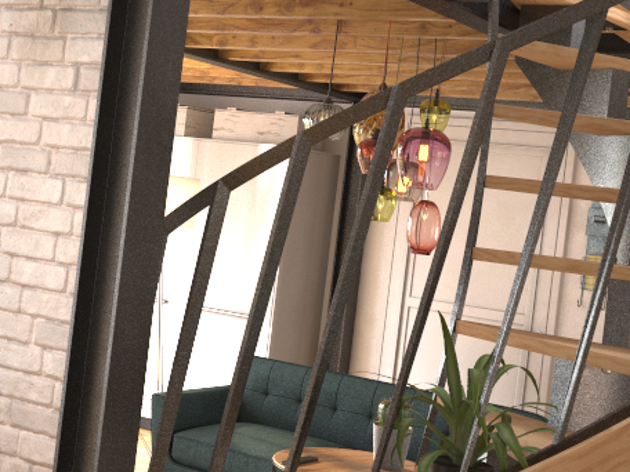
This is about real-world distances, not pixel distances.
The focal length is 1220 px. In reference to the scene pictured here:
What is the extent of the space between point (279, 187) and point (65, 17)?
470 centimetres

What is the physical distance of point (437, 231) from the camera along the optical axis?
517 cm

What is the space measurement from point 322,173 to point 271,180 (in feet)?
1.35

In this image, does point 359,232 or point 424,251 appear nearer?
point 359,232

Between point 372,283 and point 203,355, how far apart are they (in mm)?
1197

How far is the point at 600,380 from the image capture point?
337 centimetres

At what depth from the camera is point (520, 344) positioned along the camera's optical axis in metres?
3.50

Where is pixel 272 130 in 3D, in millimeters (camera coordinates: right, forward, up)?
(-272, 7896, 684)

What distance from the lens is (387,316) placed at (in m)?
7.92

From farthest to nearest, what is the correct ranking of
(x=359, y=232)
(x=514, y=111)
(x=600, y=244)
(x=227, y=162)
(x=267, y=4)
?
(x=227, y=162)
(x=600, y=244)
(x=267, y=4)
(x=514, y=111)
(x=359, y=232)

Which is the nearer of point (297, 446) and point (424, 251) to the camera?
point (297, 446)

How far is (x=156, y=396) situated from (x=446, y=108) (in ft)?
7.51

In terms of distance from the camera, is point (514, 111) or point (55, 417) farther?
point (514, 111)

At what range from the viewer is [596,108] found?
412 cm

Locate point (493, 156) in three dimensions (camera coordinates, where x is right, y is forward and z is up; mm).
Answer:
(1111, 7579, 494)

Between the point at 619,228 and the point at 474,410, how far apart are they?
54 cm

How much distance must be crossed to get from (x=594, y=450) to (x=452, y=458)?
37 centimetres

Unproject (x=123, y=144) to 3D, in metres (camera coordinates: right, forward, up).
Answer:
(-0.45, 2.90, 0.22)

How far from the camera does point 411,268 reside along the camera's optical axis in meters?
7.85

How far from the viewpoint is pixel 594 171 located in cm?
410

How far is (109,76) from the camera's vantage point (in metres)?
2.89

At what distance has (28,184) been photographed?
3.12 m

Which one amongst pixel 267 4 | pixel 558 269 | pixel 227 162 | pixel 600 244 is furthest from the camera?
pixel 227 162
